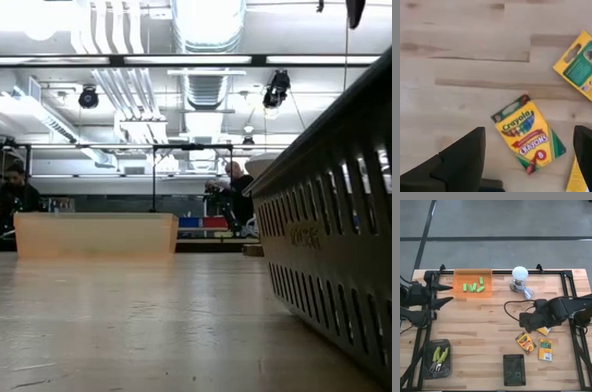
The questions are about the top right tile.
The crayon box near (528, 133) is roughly 2.9 in across.
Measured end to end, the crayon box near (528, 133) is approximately 4.4 in.
